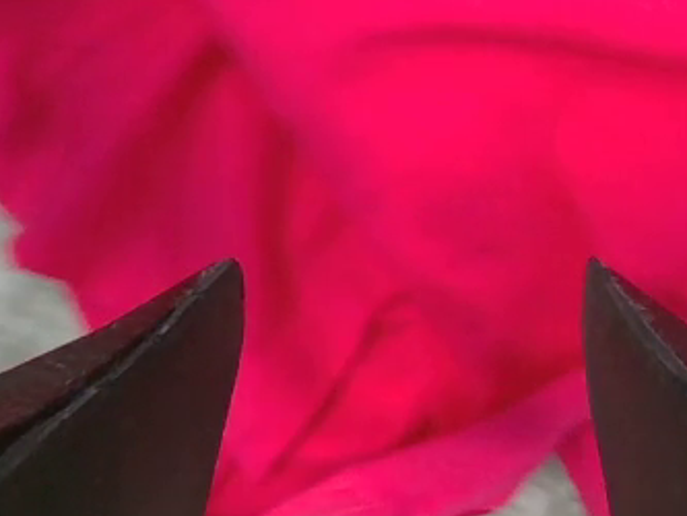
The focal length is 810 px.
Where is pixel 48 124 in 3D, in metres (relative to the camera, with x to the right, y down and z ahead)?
(-0.102, -0.047, 0.292)

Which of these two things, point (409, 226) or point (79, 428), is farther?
point (409, 226)

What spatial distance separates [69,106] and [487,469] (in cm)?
18.5

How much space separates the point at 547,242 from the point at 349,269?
0.281ft

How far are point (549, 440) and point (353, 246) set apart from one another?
0.286ft

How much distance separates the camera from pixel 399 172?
202mm

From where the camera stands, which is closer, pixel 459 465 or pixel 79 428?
pixel 79 428

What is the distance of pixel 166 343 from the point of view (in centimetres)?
11.3

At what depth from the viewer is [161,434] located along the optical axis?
11.3 cm

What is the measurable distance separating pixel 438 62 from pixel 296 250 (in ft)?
0.33

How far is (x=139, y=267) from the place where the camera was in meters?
0.29

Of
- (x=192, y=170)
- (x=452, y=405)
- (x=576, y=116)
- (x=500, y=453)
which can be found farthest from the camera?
(x=192, y=170)

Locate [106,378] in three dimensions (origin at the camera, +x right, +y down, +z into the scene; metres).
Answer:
(-0.026, 0.013, 0.097)

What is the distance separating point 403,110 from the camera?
7.83 inches

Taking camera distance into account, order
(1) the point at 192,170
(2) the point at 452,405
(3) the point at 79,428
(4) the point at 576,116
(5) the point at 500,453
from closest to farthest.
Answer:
(3) the point at 79,428
(4) the point at 576,116
(5) the point at 500,453
(2) the point at 452,405
(1) the point at 192,170

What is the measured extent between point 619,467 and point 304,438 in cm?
17.3

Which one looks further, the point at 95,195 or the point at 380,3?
the point at 95,195

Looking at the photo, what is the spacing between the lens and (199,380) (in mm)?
129

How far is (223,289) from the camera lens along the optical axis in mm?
142

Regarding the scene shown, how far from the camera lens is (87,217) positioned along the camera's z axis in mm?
288

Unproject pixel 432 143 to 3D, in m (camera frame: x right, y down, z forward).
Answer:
(0.022, -0.028, 0.198)

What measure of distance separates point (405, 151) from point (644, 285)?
6.6cm

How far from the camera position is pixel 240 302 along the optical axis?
155 mm
